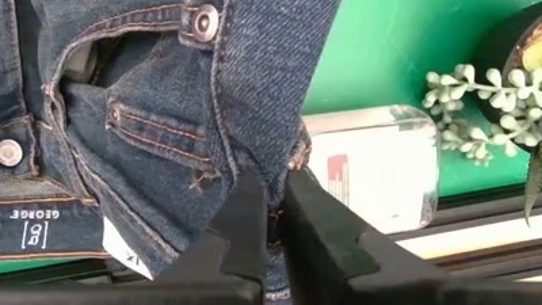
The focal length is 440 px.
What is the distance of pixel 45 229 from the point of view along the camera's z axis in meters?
0.230

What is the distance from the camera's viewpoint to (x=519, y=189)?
40.5 cm

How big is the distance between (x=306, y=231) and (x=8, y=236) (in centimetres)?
21.5

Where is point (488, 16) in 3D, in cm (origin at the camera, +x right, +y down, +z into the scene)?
(16.6, -10.5, 35.1)

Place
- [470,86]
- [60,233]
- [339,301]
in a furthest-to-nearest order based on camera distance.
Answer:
[470,86] → [60,233] → [339,301]

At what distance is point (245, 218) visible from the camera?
0.079 metres

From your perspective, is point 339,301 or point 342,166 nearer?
point 339,301

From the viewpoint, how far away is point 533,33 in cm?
30.0

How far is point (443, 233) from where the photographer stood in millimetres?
396

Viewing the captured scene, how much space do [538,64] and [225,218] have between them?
0.293m

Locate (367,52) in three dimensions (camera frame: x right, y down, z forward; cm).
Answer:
(7.2, -7.6, 33.8)

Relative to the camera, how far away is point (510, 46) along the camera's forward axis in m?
0.309

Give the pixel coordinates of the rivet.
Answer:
[202, 21]

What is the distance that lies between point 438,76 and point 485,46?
49 mm

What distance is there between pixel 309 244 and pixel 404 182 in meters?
0.256

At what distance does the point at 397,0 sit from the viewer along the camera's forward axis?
331 mm

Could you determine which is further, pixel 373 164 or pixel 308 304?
pixel 373 164

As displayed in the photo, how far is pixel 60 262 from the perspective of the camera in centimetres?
31.8
